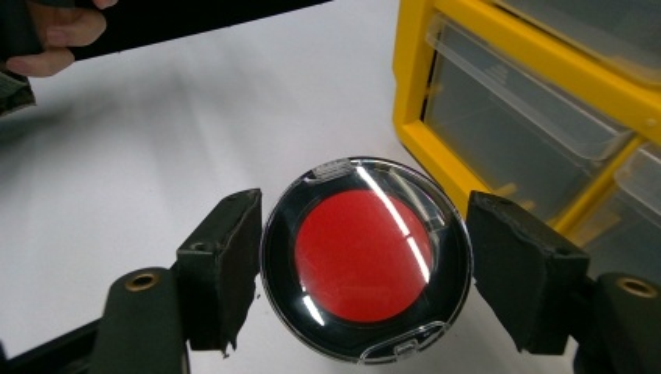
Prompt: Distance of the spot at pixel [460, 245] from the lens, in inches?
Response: 3.3 in

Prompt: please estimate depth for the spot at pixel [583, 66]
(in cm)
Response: 13.1 cm

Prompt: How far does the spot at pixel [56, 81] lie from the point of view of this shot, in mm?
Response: 355 mm

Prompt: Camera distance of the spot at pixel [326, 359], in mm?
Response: 176 mm

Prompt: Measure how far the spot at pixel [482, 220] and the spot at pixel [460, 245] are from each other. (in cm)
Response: 1.0 cm

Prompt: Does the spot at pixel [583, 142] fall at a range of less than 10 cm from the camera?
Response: no

